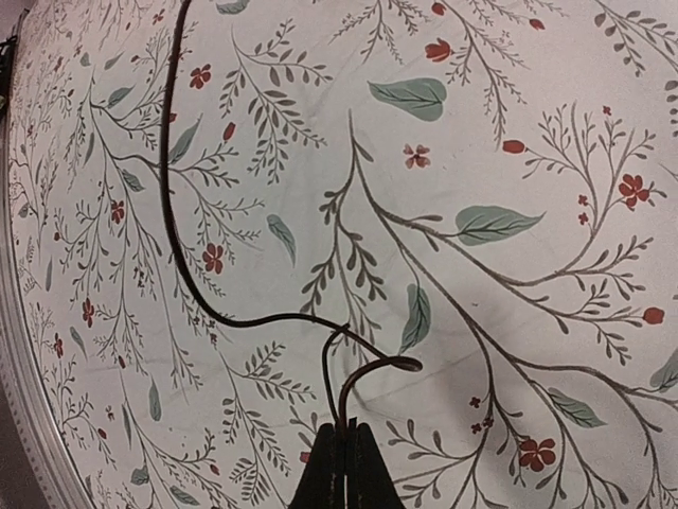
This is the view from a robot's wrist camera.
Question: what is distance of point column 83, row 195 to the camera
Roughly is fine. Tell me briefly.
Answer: 8 inches, roughly.

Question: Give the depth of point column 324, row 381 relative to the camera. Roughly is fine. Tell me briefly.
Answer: Depth: 6 inches.

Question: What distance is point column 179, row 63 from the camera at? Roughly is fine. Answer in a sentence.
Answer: It's roughly 7 inches from the lens.

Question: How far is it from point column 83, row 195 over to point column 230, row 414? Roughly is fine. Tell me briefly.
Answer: 7 inches or so.

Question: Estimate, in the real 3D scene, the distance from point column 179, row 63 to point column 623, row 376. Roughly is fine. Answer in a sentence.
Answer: That's roughly 11 inches.

